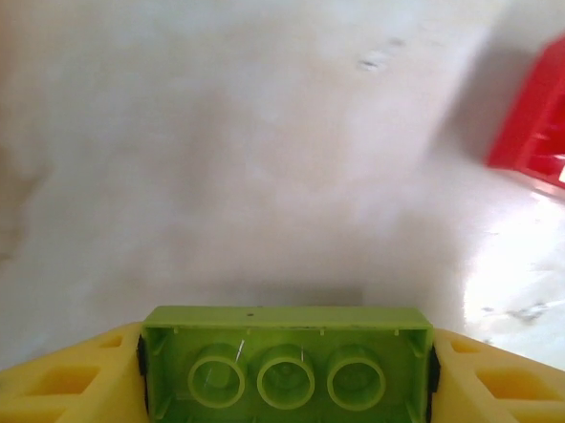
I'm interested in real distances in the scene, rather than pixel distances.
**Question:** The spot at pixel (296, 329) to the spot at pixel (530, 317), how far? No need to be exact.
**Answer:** Around 0.07 m.

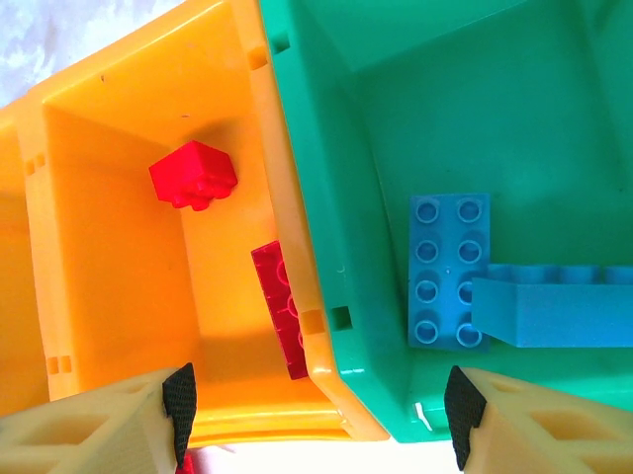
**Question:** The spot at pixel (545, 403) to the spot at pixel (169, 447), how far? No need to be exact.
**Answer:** Around 0.08 m.

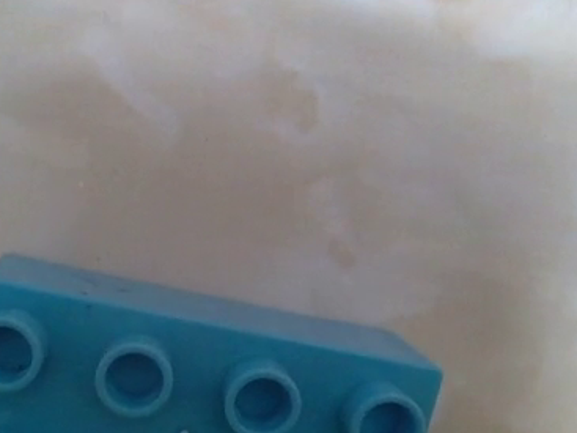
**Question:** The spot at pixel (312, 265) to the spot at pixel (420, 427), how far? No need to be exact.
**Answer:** Around 0.03 m.

